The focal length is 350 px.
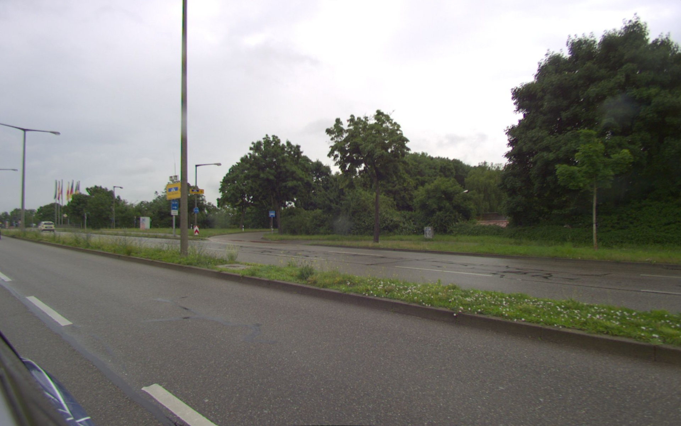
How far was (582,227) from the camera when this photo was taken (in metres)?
20.6

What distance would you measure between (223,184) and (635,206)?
2402 inches

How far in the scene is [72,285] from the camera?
27.0ft

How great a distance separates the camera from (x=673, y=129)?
1744 centimetres

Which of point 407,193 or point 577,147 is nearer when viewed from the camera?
point 577,147

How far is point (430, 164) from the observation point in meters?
55.2

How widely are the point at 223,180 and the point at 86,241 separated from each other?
52.5 m

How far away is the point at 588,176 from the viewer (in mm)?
15275

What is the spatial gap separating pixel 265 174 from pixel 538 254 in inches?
1168

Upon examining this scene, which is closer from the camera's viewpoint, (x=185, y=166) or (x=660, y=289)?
(x=660, y=289)

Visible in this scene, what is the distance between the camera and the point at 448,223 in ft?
90.2

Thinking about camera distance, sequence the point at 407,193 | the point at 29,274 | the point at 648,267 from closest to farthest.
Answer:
the point at 29,274
the point at 648,267
the point at 407,193

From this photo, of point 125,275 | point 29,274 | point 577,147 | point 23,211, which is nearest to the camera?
point 125,275

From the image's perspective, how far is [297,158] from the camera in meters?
44.5

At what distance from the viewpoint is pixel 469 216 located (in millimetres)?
28603

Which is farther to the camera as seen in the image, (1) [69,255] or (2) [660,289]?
(1) [69,255]

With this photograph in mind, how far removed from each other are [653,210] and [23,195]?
164 ft

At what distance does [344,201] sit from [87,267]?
25.2 m

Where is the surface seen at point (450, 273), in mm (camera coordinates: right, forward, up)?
(3162, 9728, -1636)

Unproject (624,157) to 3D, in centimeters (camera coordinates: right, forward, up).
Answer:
(1198, 1465, 220)

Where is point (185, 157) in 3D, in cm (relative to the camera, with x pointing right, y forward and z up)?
(-493, 1168, 176)

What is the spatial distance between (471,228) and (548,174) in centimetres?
642

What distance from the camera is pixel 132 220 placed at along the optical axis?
77961 millimetres
